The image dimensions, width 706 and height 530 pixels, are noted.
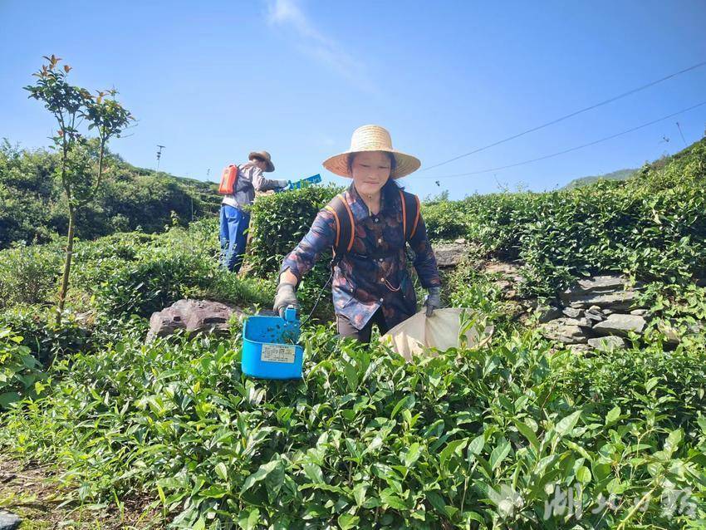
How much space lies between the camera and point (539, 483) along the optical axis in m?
1.55

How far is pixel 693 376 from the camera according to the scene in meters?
2.60

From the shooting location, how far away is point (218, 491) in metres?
1.70

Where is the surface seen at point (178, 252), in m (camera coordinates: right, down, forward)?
(-2.10, -0.15, 5.17)

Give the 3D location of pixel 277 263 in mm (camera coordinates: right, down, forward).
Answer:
(-1046, -17, 5988)

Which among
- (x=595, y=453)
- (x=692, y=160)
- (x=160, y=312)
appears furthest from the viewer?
(x=692, y=160)

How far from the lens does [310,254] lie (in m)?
2.91

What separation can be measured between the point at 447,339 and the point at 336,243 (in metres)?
1.00

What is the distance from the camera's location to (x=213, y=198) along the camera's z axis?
18.4 m

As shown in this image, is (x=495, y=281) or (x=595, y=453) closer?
(x=595, y=453)

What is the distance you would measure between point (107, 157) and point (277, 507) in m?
4.88

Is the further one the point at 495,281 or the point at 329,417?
the point at 495,281

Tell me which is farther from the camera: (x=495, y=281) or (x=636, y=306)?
(x=495, y=281)

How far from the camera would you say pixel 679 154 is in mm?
16016

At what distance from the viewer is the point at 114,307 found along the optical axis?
15.2 feet

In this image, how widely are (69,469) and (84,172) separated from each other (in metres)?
3.42

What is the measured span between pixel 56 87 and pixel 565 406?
513 centimetres

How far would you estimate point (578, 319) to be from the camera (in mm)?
4543

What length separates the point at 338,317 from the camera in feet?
10.4

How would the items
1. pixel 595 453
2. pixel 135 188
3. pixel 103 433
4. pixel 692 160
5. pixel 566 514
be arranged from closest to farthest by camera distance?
pixel 566 514 → pixel 595 453 → pixel 103 433 → pixel 692 160 → pixel 135 188

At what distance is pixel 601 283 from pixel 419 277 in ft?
7.93

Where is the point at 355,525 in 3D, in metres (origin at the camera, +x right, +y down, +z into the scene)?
(0.01, 1.00, 1.65)

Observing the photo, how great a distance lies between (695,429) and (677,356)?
452 millimetres
